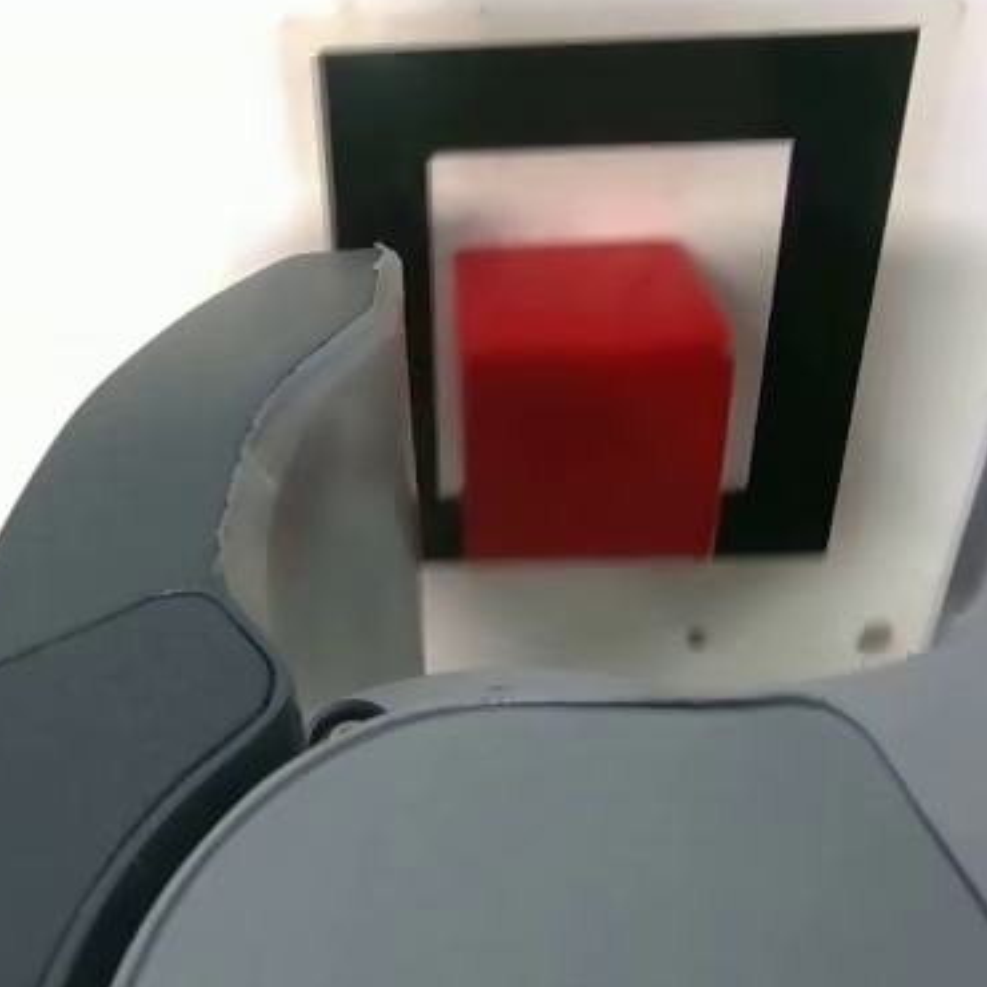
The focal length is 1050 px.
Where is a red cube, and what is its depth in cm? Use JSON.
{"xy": [590, 398], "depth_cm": 15.7}
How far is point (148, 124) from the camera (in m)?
0.178
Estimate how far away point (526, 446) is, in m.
0.162
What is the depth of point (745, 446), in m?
0.203
